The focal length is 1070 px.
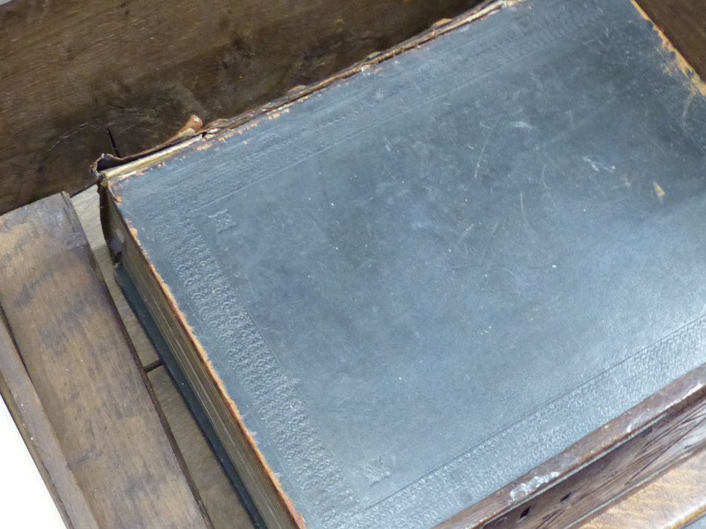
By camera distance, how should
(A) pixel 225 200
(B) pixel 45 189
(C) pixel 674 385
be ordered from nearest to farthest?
(C) pixel 674 385 < (A) pixel 225 200 < (B) pixel 45 189

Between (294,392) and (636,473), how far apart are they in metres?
0.32

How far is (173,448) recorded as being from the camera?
3.04ft

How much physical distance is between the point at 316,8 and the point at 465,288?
1.18 feet

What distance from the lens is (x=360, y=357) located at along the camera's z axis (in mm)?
868

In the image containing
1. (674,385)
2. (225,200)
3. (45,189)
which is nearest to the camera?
(674,385)

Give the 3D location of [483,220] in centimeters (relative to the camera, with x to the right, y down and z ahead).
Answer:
(11, -4, 95)

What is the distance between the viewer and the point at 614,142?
1001 millimetres

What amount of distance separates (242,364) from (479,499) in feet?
0.69

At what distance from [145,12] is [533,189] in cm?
38

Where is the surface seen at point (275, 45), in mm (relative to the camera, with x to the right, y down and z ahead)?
(-81, -228, 1107)

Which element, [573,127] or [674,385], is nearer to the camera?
[674,385]

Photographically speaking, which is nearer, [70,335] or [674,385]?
[674,385]

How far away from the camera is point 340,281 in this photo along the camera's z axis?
90 centimetres

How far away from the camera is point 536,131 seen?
1.00 meters

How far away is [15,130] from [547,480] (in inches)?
22.9

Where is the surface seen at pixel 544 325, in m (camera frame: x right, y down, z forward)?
(0.16, 0.05, 0.90)

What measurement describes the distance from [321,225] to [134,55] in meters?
0.25

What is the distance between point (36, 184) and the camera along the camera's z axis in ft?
3.46

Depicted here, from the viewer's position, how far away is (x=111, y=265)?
1036mm

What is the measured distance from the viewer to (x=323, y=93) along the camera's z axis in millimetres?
980

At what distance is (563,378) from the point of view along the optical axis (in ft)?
2.89
